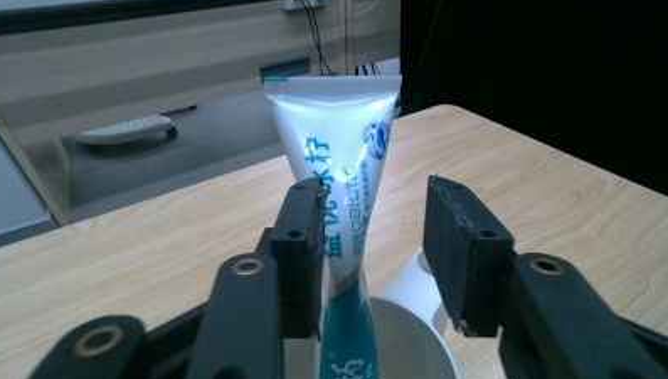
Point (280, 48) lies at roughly 1386 mm from the camera.
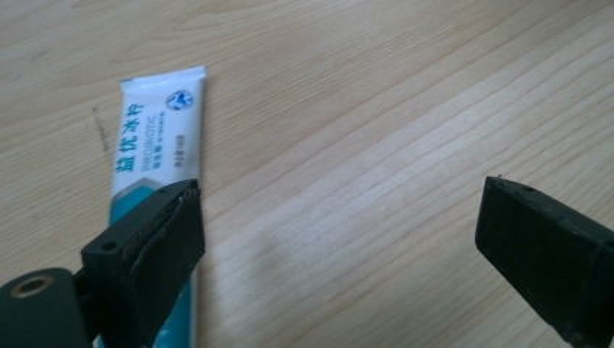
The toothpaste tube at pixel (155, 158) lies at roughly 137 mm from the camera.
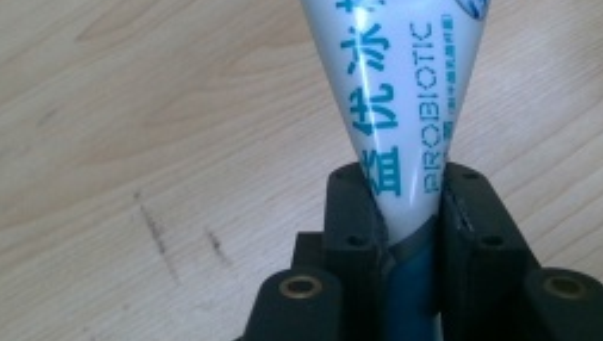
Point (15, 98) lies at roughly 248 mm from the camera.
